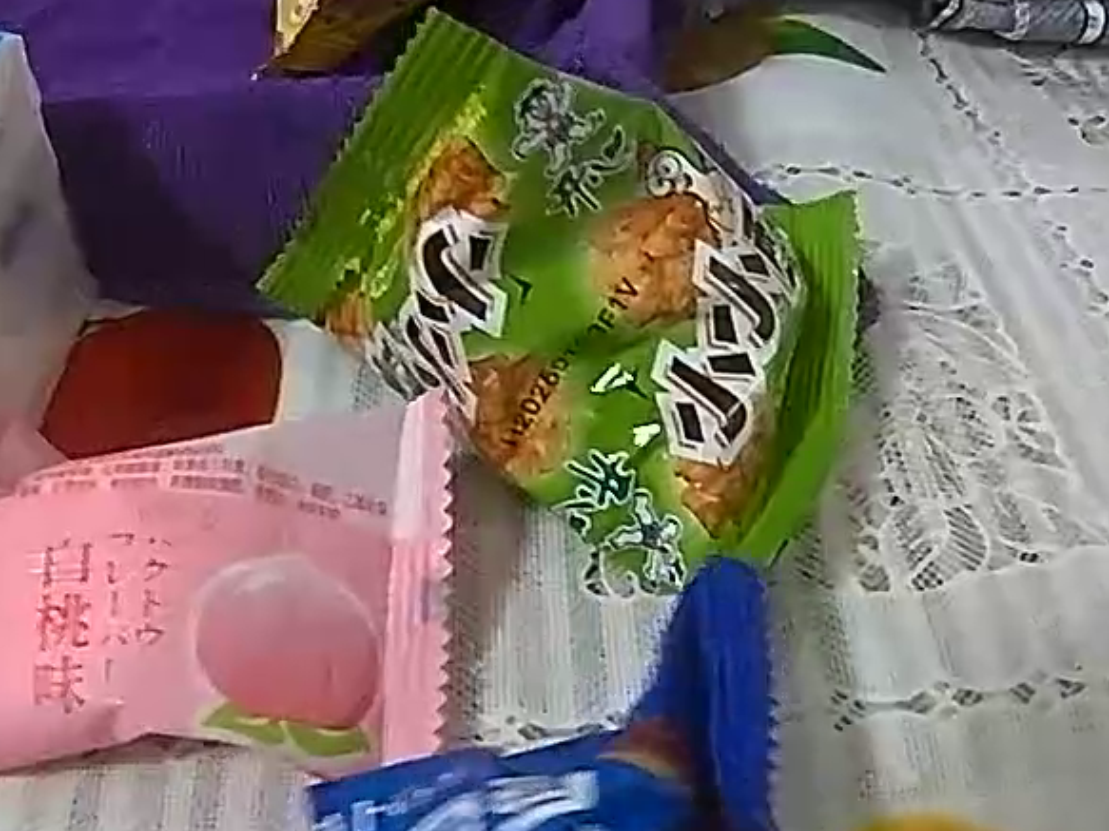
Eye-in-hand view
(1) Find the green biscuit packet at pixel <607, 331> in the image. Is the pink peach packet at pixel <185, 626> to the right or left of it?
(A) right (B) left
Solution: (B)
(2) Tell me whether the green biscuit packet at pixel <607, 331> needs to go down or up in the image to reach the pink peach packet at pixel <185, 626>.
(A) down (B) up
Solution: (A)
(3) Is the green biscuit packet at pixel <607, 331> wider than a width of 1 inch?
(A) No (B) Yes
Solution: (B)
